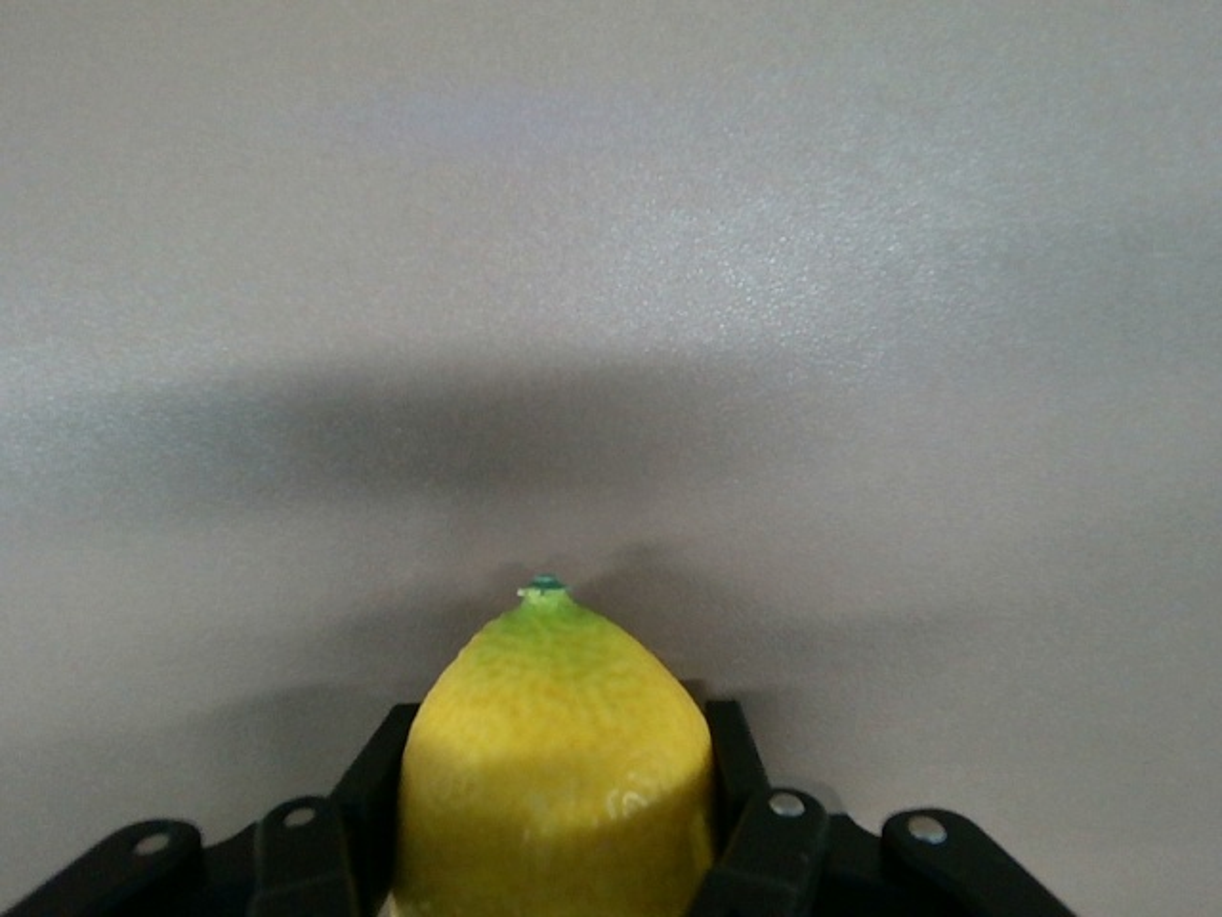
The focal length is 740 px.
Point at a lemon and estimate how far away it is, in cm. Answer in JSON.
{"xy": [558, 784], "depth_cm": 10.9}
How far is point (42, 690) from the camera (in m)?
0.16
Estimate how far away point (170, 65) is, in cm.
14.1
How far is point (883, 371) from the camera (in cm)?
14.8
